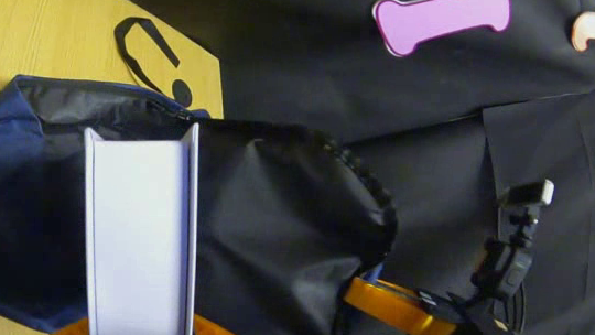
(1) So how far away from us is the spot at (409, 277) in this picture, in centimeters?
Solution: The depth is 97.5cm.
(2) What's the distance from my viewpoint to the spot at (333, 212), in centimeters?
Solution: Close to 28.8cm.
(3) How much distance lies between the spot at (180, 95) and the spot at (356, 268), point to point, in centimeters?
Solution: 45.3cm or so.
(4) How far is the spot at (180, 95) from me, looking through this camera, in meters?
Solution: Roughly 0.581m.
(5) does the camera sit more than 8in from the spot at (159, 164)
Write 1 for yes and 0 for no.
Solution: 0
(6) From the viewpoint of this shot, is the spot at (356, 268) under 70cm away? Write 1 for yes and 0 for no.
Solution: 1
